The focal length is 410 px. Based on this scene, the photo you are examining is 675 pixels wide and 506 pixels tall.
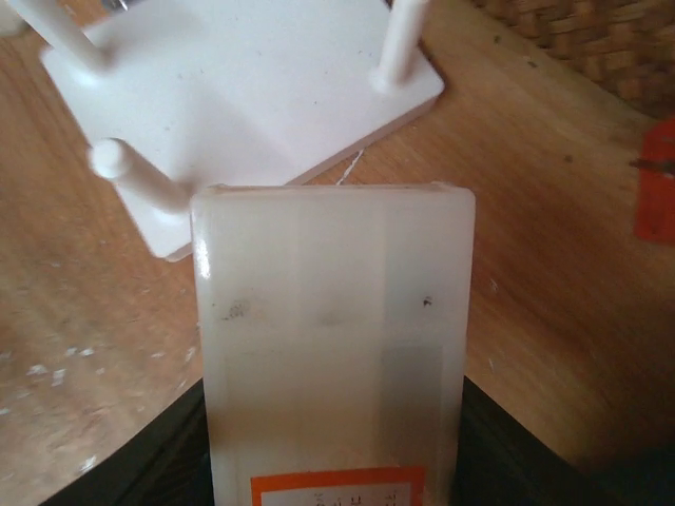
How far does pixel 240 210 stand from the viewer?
0.224 feet

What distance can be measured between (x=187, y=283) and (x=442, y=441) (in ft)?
0.530

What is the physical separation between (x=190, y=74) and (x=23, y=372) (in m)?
0.161

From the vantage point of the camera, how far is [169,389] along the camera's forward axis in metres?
0.190

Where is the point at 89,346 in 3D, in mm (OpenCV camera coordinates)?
(-116, 45, 192)

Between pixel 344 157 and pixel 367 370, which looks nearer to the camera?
pixel 367 370

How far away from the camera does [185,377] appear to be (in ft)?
0.626

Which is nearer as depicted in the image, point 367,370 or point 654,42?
point 367,370

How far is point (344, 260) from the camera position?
6.9 cm

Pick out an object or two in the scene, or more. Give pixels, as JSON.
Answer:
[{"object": "orange label", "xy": [338, 492]}]

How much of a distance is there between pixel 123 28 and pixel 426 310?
0.212 meters

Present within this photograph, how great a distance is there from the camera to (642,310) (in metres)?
0.200

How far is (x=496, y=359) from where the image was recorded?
0.195 m

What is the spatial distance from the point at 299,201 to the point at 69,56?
178mm

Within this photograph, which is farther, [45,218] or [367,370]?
[45,218]

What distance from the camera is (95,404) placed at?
188 mm

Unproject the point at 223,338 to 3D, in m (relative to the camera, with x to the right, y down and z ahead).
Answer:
(-0.019, 0.015, 0.071)

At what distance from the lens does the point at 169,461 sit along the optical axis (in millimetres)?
60
